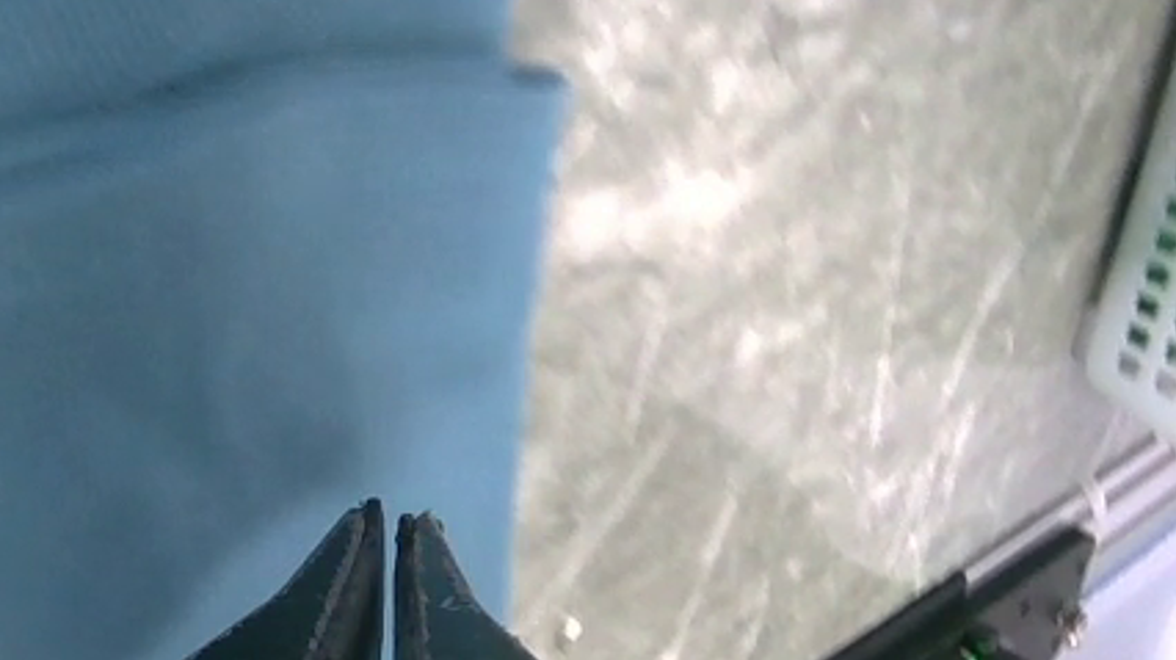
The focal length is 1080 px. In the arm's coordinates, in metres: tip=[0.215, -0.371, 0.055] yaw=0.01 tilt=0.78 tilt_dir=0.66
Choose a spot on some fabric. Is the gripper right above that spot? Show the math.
Fabric: pixel (53, 150)
Where the gripper would land: (265, 443)
Error right in the picture ≈ -0.027 m
Error up in the picture ≈ 0.050 m
Picture right, in the arm's axes = (cos(yaw), sin(yaw)) = (cos(0.01), sin(0.01)) = (1.000, 0.010)
Picture up, in the arm's axes = (-sin(yaw), cos(yaw)) = (-0.010, 1.000)
Move = error right × picture right + error up × picture up = -0.027 × (1.000, 0.010) + 0.050 × (-0.010, 1.000) = (-0.028, 0.050) m
New position = tip + move = (0.215, -0.371) + (-0.028, 0.050) = (0.187, -0.321) m
Length of the move = √((-0.028)² + 0.050²) = 0.057 m
Lined up (within 0.02 m)? 0.057 ≥ 0.02, so no
